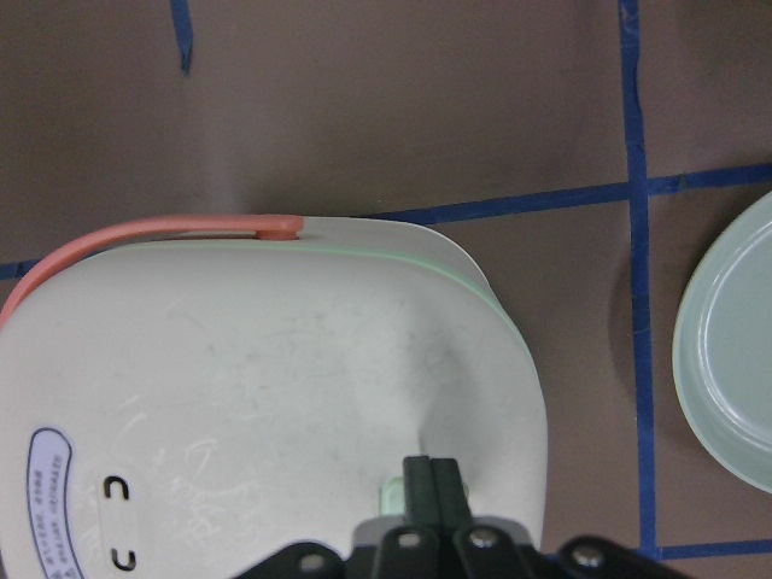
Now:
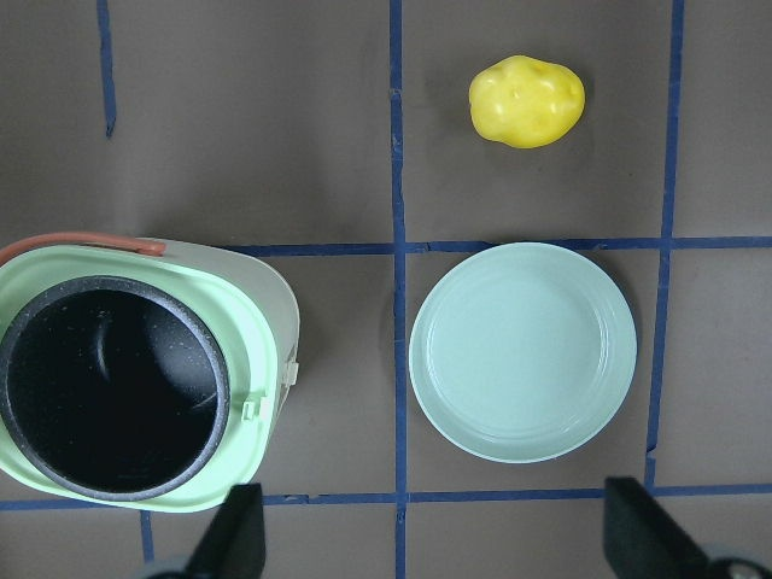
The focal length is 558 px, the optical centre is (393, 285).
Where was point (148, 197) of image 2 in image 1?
[252, 155]
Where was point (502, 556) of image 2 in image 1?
out of view
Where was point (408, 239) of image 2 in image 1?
[651, 173]
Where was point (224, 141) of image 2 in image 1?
[355, 54]
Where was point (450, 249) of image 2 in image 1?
[721, 181]
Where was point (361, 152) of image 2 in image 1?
[570, 41]
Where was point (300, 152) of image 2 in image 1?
[473, 55]
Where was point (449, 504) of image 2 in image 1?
[721, 560]
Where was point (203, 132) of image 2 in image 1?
[321, 43]
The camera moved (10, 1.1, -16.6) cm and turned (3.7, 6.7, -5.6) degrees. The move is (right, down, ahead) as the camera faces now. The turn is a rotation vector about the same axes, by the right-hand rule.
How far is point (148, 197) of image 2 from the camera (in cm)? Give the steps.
Same point in image 1: (252, 155)
Lens distortion: small
With the camera's turn undone = (252, 155) rotated by (-3.7, -6.7, 5.6) degrees = (195, 172)
Disparity in x = 195 - 148 = 47 px
Pixels from centre = 195 - 393 = -198 px
Depth = (focal length * move right - pixels from centre * move ahead) / disparity = (558 * 10 - (-198) * (-16.6)) / 47 = (5580 - 3286.8) / 47 = 2293.2 / 47 = 48.8 cm
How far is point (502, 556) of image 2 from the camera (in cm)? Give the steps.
Same point in image 1: out of view, so can't triangulate
Depth by eye: about 55.2 cm
